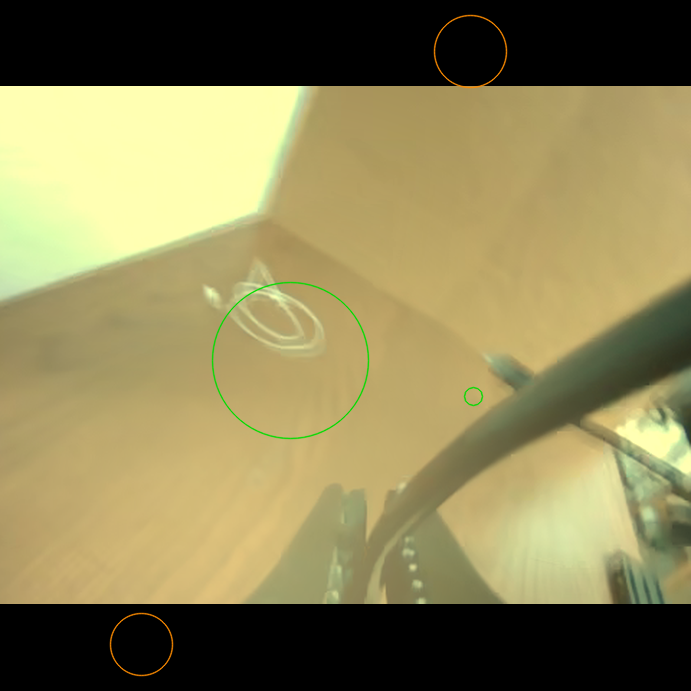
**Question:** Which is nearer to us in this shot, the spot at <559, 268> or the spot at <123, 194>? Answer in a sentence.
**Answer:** The spot at <123, 194> is nearer the lens.

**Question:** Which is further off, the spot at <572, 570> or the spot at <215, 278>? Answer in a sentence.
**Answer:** The spot at <215, 278> sits farther back.

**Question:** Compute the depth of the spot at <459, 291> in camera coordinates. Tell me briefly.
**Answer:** 0.866 m or so.

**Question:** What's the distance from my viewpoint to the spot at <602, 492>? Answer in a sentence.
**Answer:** Its depth is about 0.702 m.

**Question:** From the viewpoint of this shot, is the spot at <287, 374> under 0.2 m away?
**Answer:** nope

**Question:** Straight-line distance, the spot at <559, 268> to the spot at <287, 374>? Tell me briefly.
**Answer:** About 0.517 m.

